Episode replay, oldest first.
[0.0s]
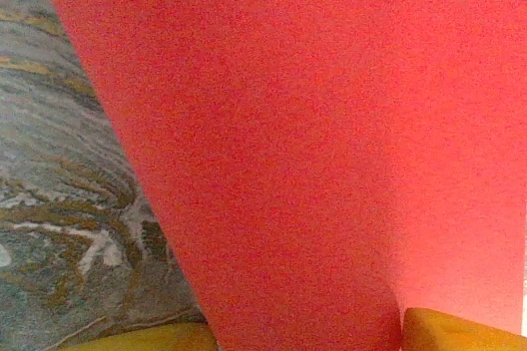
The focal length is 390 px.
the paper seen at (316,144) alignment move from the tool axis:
Right 3 mm, up 46 mm
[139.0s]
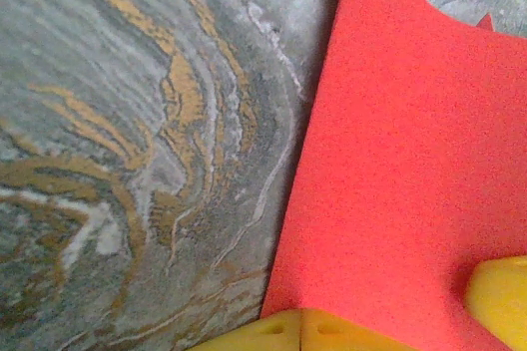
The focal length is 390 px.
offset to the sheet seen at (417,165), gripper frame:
Right 30 mm, up 34 mm, forward 21 mm
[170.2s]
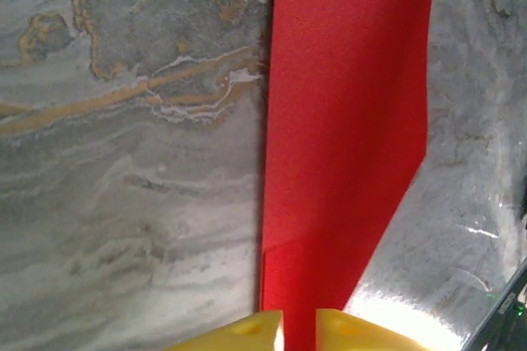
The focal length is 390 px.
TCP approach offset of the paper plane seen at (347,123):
66 mm
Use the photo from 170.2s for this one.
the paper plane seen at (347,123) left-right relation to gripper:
Right
